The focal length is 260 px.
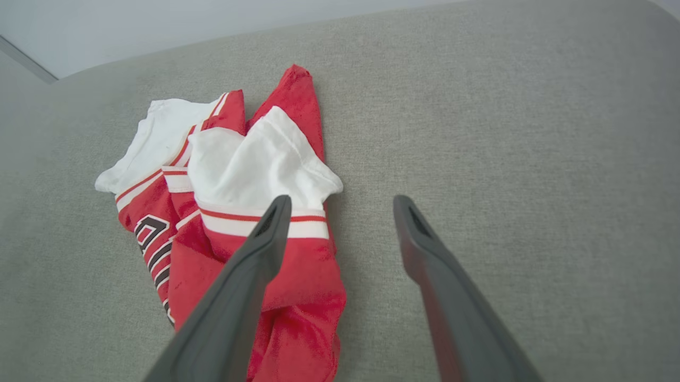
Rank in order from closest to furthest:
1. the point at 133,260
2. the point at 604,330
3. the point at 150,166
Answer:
the point at 604,330
the point at 133,260
the point at 150,166

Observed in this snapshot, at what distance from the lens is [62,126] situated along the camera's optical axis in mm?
377

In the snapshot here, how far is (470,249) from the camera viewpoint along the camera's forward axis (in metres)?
0.178

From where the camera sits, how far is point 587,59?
0.238 meters

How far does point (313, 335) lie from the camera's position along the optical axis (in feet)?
0.460

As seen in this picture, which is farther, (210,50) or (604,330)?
(210,50)

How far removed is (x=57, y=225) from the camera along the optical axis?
0.272m

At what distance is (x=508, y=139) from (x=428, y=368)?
181 mm

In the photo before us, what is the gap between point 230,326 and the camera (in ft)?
0.198

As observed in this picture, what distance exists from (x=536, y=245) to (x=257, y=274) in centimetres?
18.4

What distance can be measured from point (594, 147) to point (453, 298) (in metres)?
0.221

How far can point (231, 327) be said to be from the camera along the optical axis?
0.060m

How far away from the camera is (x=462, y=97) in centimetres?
23.8

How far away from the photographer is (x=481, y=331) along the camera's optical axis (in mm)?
58

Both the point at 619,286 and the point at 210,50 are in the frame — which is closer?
the point at 619,286

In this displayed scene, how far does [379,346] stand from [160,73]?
0.464 m

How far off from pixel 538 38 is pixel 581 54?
44 millimetres

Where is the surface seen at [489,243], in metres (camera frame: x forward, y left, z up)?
(0.177, -0.104, -0.039)

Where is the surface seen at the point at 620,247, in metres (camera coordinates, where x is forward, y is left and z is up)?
(0.159, -0.185, -0.040)

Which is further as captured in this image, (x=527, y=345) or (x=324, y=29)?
(x=324, y=29)

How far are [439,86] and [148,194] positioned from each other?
28.6 cm

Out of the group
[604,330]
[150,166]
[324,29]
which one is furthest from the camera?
[324,29]

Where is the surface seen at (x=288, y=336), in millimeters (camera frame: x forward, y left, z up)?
(141, 28, -82)
